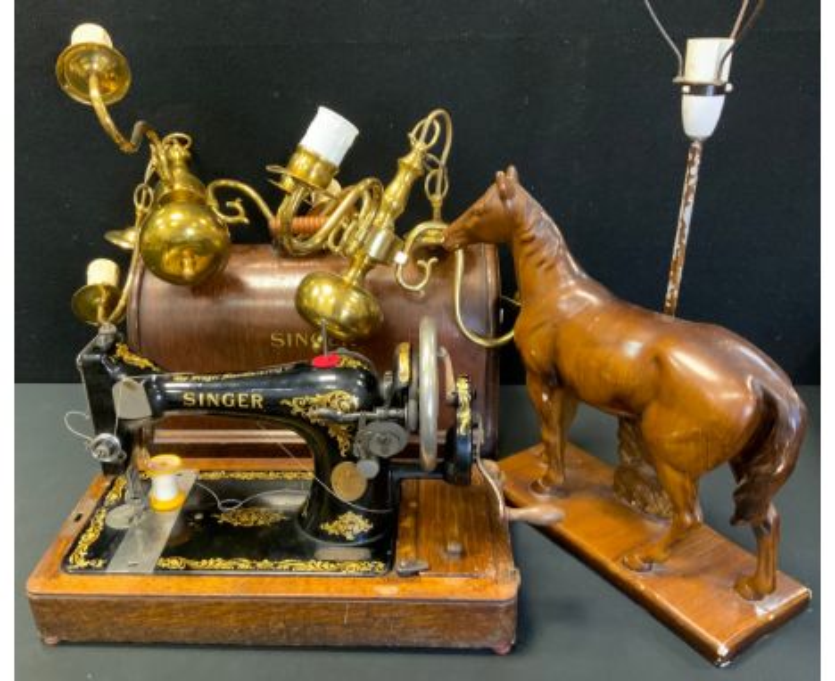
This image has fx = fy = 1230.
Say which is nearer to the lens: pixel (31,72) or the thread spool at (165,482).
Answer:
the thread spool at (165,482)
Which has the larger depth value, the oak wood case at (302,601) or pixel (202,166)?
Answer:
pixel (202,166)
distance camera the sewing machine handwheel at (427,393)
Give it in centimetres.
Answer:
99.9 centimeters
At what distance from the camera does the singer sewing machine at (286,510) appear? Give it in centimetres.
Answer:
115.5 centimeters
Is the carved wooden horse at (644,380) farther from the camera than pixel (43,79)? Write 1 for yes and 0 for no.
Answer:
0
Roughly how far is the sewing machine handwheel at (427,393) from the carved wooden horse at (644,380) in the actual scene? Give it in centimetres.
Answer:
20.9 centimeters
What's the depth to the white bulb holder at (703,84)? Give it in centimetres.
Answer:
108.7 centimeters
